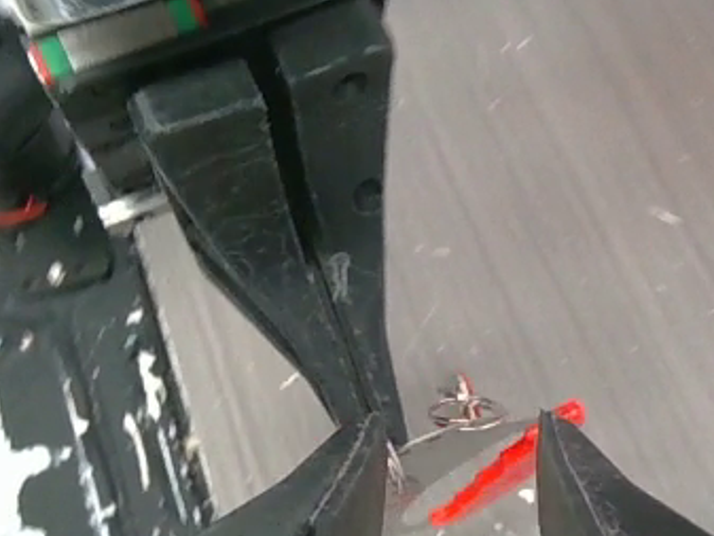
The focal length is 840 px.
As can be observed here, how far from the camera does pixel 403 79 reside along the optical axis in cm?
67.0

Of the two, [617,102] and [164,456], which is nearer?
[164,456]

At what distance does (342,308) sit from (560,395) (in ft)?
1.279

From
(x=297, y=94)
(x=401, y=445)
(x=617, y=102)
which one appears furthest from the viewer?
(x=617, y=102)

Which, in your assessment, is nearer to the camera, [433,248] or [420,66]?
[433,248]

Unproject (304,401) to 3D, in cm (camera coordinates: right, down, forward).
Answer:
(-3.4, 8.9, 56.1)

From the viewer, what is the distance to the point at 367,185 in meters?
0.189

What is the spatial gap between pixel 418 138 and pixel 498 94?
0.254 ft

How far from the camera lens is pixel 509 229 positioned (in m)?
0.611

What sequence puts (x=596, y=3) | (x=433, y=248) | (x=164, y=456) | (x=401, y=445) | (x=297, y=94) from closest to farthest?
(x=297, y=94) < (x=401, y=445) < (x=164, y=456) < (x=433, y=248) < (x=596, y=3)

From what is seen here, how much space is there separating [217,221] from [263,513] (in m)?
0.090

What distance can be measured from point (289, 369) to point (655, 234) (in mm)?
288

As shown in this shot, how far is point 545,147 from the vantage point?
641mm

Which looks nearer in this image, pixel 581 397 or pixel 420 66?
pixel 581 397

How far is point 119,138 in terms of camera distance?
17.5 cm

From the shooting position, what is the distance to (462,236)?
2.001ft

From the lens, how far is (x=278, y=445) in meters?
0.549

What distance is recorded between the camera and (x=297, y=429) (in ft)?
1.813

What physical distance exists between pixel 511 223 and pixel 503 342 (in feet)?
0.310

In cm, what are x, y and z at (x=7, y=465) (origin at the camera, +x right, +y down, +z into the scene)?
(-21.8, 12.5, 54.8)

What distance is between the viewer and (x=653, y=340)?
0.571 metres

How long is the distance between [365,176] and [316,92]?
0.030 metres

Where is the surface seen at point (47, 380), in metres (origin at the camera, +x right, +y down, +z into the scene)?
(-0.200, 0.075, 0.571)
